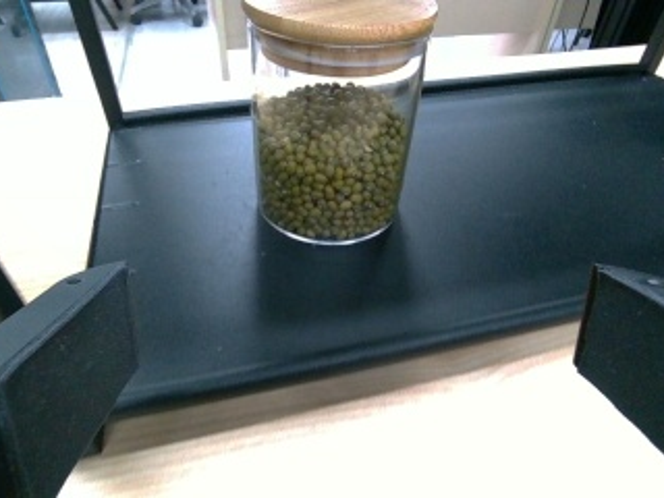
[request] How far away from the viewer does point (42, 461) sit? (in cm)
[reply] about 6.0 cm
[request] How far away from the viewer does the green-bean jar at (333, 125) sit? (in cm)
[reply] about 15.6 cm
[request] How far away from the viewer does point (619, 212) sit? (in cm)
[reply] about 21.1 cm
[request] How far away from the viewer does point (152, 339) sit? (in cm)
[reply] about 14.7 cm
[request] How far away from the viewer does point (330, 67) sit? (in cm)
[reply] about 14.2 cm
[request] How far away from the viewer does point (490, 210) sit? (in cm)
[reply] about 20.9 cm
